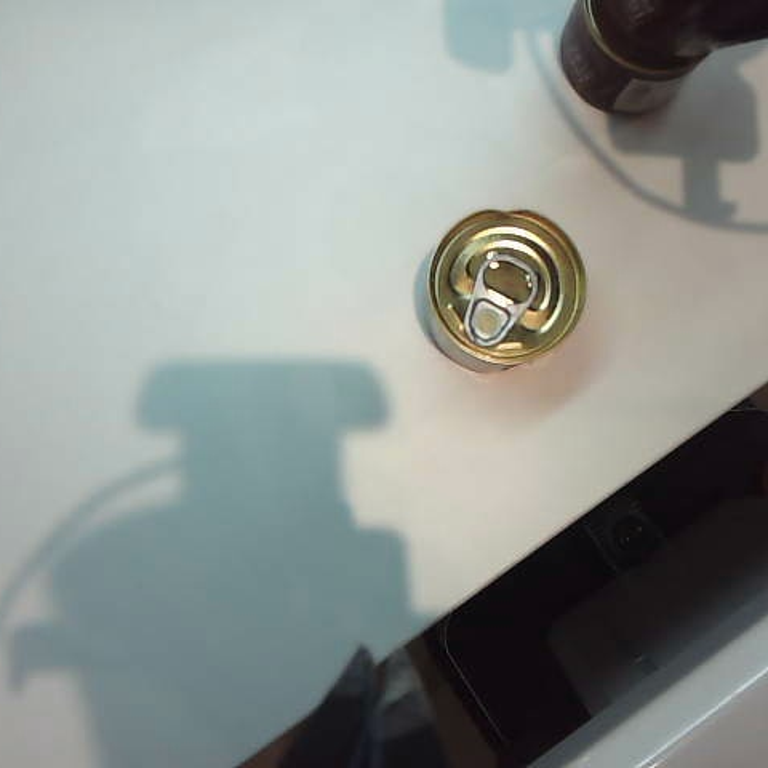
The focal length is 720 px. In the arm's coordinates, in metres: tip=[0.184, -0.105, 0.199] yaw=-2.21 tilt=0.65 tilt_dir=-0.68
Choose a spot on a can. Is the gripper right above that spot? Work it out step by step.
Can: at (506, 284)
Spot straight below the gripper: (406, 554)
Error right in the image ≈ 0.032 m
Error up in the image ≈ 0.095 m
Image right, in the arm's axes = (cos(yaw), sin(yaw)) = (cos(-2.21), sin(-2.21)) = (-0.597, -0.803)
Image up, in the arm's axes = (-sin(yaw), cos(yaw)) = (0.803, -0.597)
Move = error right · image right + error up · image up = 0.032 · (-0.597, -0.803) + 0.095 · (0.803, -0.597) = (0.057, -0.082) m
Target = tip + move = (0.184, -0.105) + (0.057, -0.082) = (0.241, -0.187) m
Length of the move = √(0.057² + (-0.082)²) = 0.100 m
Lined up (within 0.02 m)? 0.100 ≥ 0.02, so no
